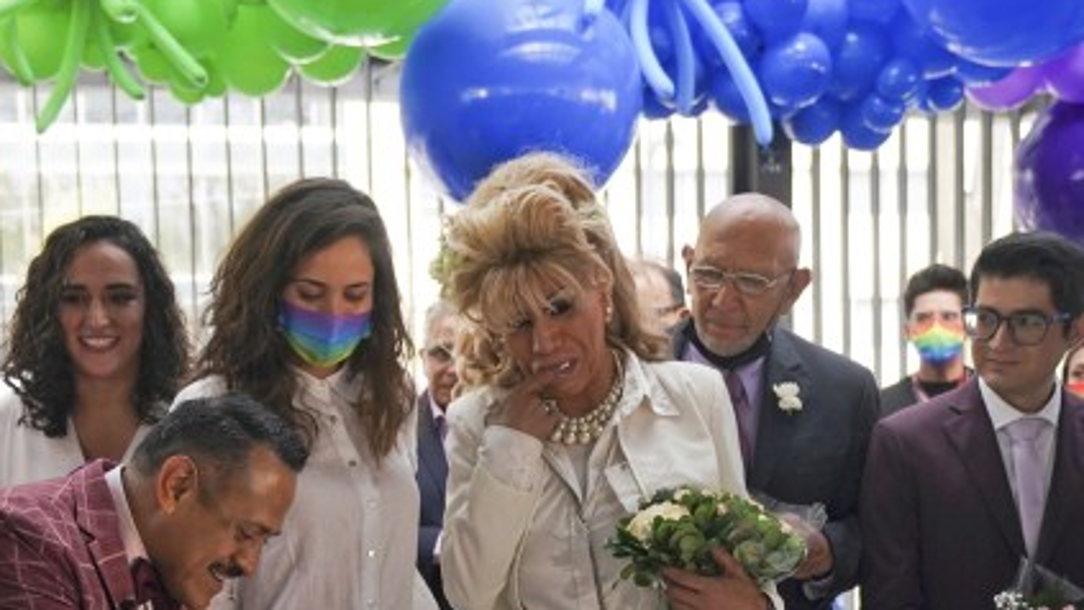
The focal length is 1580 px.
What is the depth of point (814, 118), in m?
3.634
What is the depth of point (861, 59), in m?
3.471
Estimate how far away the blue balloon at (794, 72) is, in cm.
328.9
